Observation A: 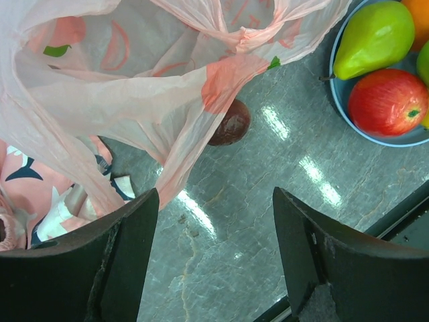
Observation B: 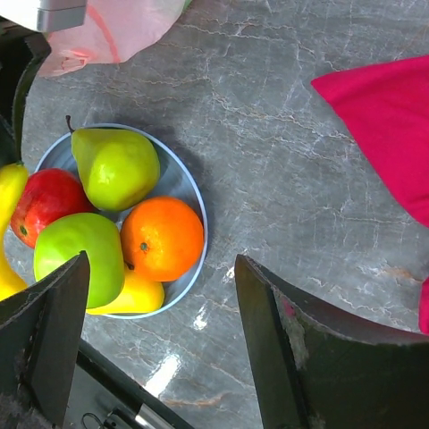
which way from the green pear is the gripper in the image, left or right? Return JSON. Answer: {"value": "right"}
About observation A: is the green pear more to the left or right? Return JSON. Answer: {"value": "right"}
